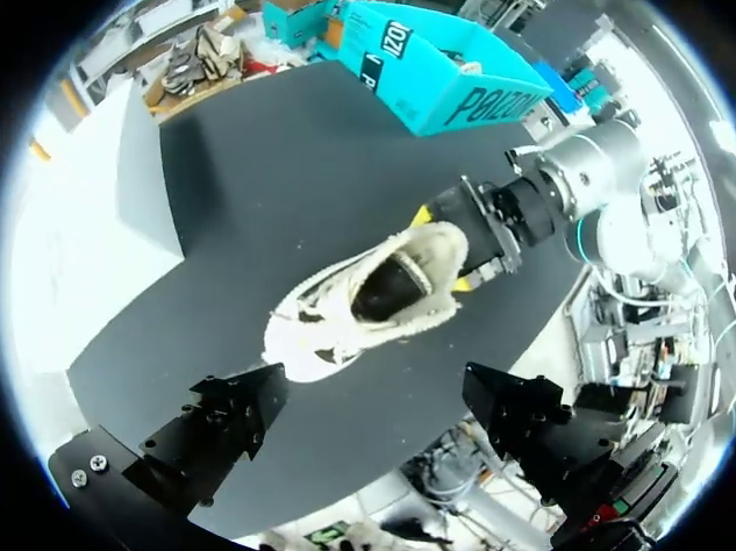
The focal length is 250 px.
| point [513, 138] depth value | 470 millimeters |
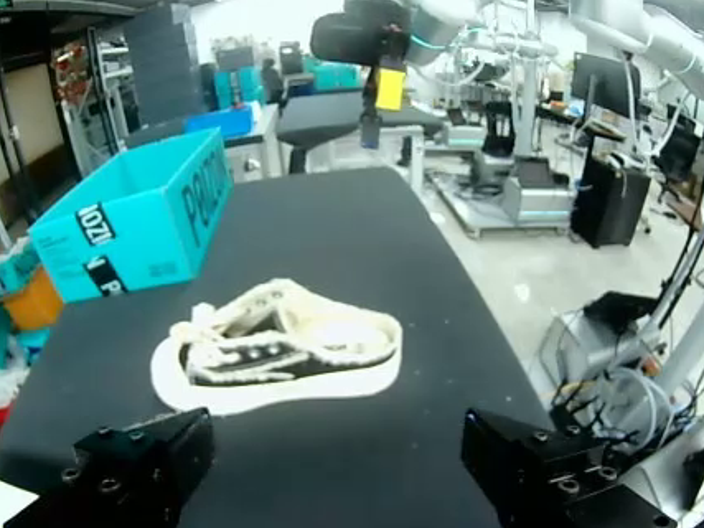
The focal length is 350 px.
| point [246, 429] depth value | 298 millimeters |
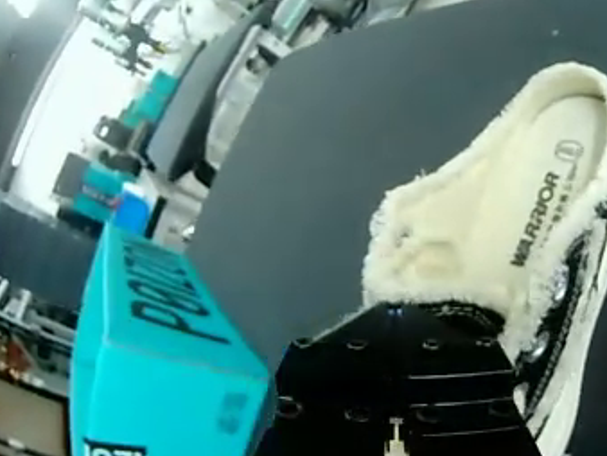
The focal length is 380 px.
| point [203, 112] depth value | 1209 millimeters |
